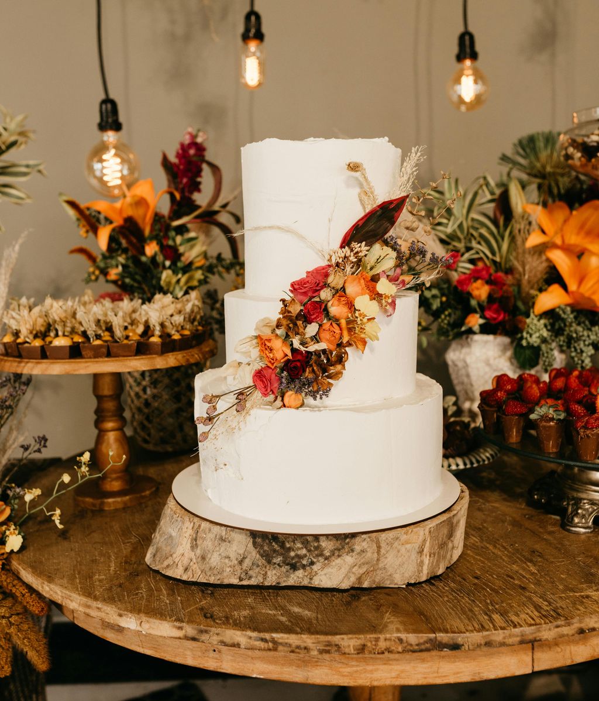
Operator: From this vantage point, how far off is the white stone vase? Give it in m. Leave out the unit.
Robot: 1.52
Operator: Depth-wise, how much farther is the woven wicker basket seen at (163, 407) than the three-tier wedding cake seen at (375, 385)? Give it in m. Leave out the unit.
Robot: 0.44
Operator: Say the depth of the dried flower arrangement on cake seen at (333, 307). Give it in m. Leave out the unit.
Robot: 1.02
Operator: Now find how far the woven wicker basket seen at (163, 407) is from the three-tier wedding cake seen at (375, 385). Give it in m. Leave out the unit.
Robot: 0.53
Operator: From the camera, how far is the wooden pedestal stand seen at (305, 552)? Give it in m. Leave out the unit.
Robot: 1.04
